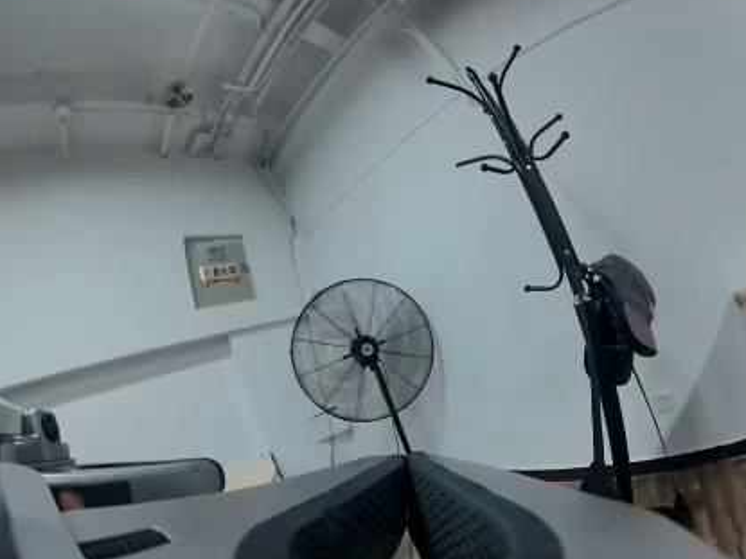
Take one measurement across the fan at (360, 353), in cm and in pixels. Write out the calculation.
Actual span: about 81.8 cm
Opposite edges: (344, 420), (379, 280)
Span in the image = sqrt((379 - 344)^2 + (420 - 280)^2) = 144 px
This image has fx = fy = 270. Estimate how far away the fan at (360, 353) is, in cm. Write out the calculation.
Depth = focal length * actual span / span in the image = 270 * 81.8 / 144 = 153.4 cm
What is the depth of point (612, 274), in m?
0.617
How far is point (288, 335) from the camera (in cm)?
224.0
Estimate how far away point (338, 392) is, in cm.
150.3
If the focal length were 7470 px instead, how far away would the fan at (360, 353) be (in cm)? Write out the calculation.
Depth = focal length * actual span / span in the image = 7470 * 81.8 / 144 = 4243.4 cm
